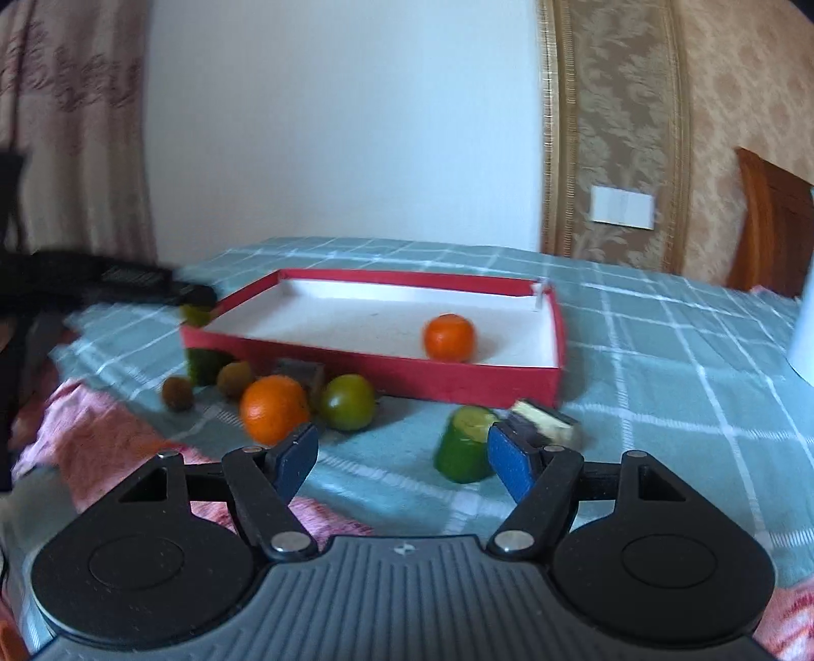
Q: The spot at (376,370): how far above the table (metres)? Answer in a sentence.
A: Its height is 0.023 m.
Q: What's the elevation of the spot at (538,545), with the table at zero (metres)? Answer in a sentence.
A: Its height is 0.094 m.
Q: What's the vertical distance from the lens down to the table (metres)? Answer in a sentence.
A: It's 0.149 m up.
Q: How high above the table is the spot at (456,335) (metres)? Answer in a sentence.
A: Its height is 0.028 m.
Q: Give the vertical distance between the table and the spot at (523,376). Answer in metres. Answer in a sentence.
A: Its height is 0.029 m.
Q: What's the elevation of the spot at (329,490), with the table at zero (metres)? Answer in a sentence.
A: It's 0.000 m up.
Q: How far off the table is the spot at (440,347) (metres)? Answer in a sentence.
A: It's 0.018 m up.
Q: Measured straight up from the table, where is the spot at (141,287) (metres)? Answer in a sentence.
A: Its height is 0.108 m.
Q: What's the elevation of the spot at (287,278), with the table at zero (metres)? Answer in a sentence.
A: It's 0.023 m up.
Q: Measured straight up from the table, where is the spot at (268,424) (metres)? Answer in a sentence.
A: It's 0.028 m up.
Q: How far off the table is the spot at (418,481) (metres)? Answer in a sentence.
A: It's 0.000 m up.
